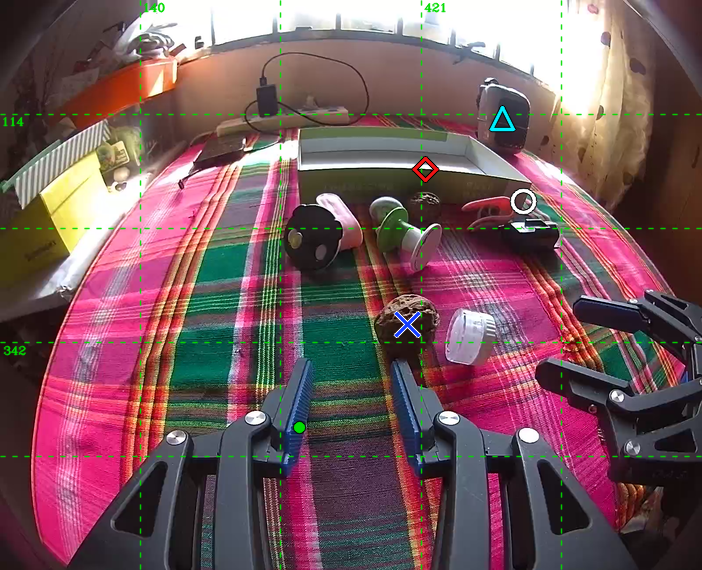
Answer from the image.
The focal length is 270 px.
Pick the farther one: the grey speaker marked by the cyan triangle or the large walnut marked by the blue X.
grey speaker
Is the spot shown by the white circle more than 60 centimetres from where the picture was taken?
no
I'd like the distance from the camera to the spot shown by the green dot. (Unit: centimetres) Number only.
8.5
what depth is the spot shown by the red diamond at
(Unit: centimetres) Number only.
20.8
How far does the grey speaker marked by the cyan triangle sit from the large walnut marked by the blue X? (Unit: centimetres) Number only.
45.2
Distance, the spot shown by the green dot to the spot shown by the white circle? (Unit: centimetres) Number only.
29.6
